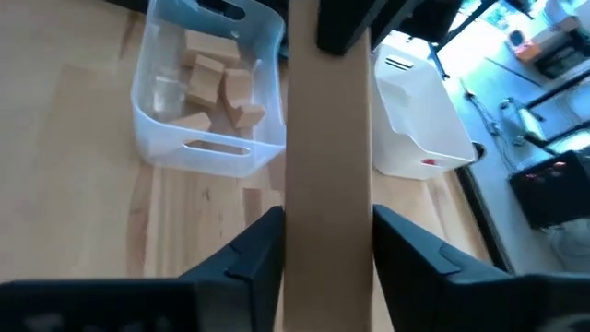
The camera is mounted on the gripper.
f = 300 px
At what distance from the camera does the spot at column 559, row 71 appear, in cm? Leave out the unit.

421.7

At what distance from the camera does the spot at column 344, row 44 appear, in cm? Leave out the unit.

10.1

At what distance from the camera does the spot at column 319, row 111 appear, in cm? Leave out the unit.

10.1

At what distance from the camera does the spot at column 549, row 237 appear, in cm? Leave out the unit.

251.2

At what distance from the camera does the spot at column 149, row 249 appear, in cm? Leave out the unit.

24.9

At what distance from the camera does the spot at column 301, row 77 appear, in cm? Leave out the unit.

10.3

